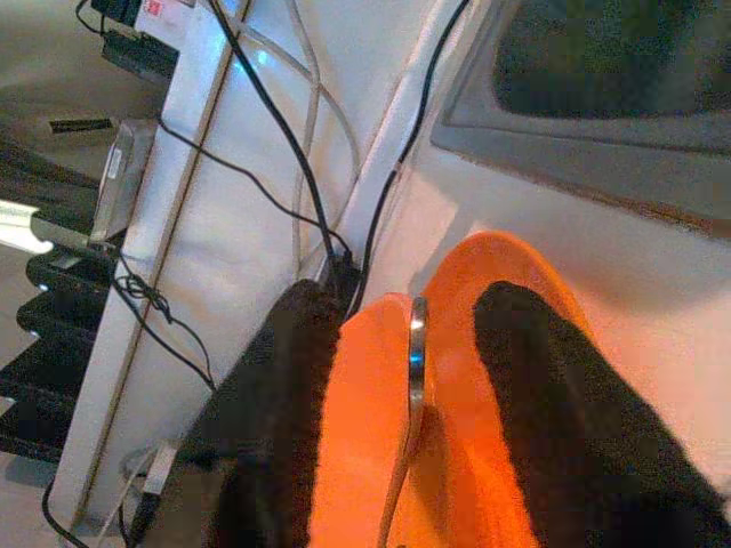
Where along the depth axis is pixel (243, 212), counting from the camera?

Pixel (243, 212) sits about 0.492 m away.

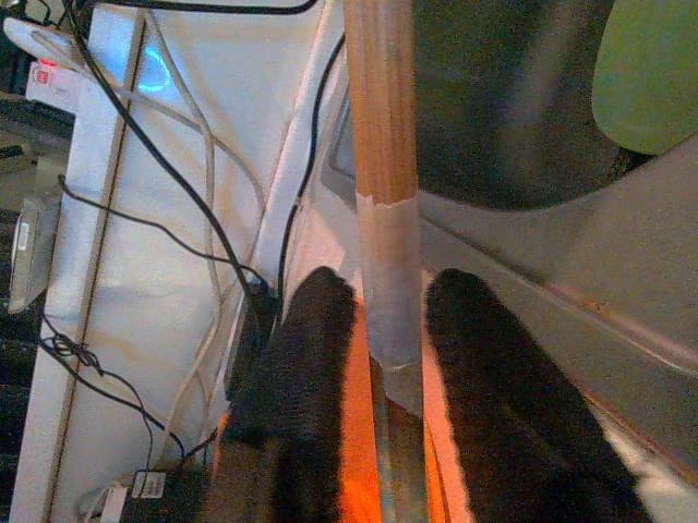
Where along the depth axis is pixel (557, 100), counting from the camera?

Pixel (557, 100) sits about 0.398 m away.

